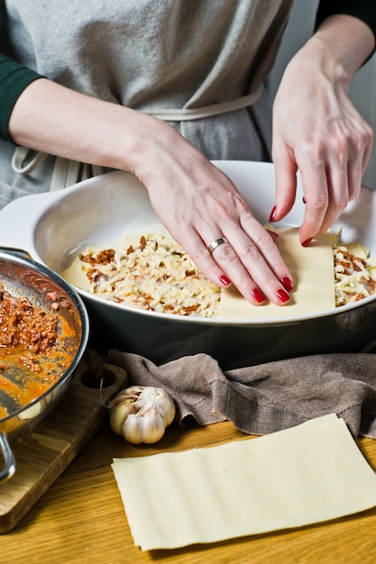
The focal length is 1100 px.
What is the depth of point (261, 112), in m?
1.366
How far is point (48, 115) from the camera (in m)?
1.158
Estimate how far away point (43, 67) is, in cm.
122.4
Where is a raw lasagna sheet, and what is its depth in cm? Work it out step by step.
Location: (305, 281)
Edges: (224, 318), (332, 255)
Size in pixels = √((332 - 224)² + (318 - 255)²) = 125 px
Real size ≈ 12.5 cm
Distance from the camera = focal length × real size / size in pixels = 1100 × 12.5 / 125 = 110.0 cm
